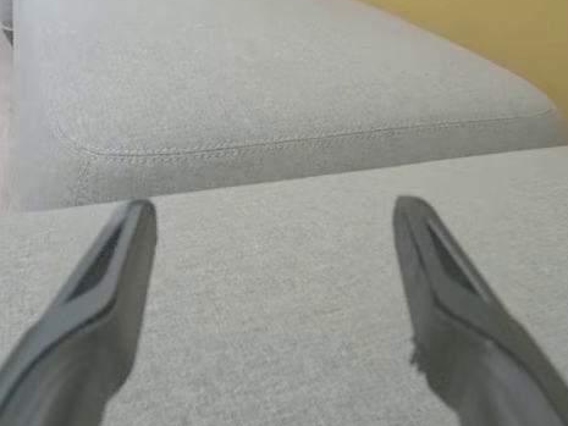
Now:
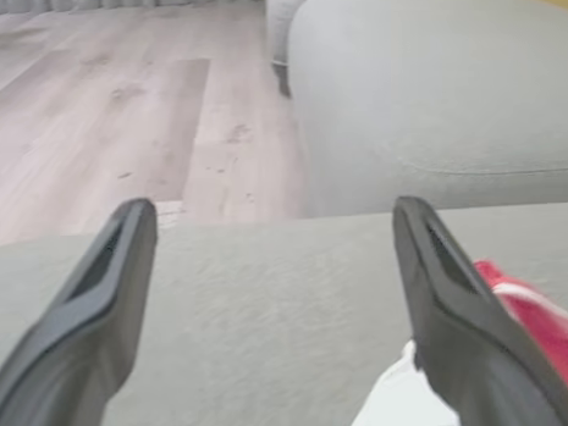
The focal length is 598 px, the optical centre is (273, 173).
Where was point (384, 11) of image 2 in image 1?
out of view
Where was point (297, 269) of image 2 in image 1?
out of view
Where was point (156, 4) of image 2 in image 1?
out of view
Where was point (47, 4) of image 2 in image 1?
out of view
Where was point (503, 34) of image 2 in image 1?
out of view
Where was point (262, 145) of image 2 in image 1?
out of view
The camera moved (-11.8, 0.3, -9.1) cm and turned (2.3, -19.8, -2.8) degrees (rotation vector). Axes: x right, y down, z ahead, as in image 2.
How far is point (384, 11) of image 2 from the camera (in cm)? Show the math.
In image 1: out of view, so can't triangulate
Depth by eye ≈ 117.0 cm
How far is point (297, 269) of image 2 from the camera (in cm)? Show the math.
In image 1: out of view, so can't triangulate
Depth by eye ≈ 36.5 cm
